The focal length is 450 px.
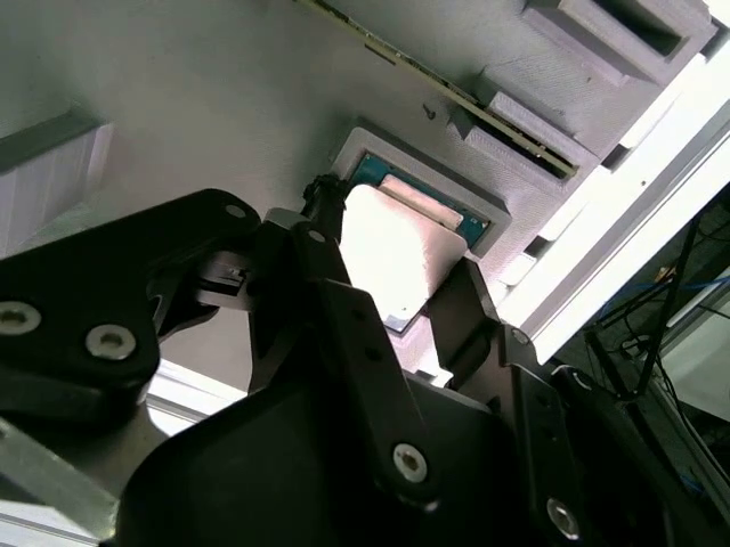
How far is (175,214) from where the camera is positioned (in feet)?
0.32

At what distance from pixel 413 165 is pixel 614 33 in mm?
59

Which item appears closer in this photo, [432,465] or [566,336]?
[432,465]

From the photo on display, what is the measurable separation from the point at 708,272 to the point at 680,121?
1199 mm

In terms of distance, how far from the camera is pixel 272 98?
0.453 feet

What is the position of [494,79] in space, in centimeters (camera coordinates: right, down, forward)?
(3.8, -5.6, 13.2)

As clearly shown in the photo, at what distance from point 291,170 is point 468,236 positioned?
0.205 ft

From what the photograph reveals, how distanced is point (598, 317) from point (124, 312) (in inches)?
48.96

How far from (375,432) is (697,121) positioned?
148 mm

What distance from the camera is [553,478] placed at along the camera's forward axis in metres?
0.07

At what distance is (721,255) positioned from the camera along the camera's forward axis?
1072 millimetres

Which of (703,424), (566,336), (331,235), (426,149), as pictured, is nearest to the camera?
(331,235)

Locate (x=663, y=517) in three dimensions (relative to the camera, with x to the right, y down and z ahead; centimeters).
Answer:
(5.4, 4.4, 8.0)

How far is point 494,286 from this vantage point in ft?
0.59

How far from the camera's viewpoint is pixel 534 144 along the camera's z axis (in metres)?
0.12

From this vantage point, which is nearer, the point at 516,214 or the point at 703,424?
the point at 516,214

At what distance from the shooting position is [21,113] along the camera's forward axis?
0.14m

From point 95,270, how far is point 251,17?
0.09 m

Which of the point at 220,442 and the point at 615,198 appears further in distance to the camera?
the point at 615,198

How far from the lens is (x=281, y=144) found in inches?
5.73

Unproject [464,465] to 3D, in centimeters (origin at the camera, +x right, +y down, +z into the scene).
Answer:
(1.7, 3.3, 7.7)

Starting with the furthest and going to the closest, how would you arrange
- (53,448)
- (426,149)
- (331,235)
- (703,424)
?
(703,424) > (426,149) > (331,235) > (53,448)

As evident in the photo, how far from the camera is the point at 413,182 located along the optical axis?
140mm
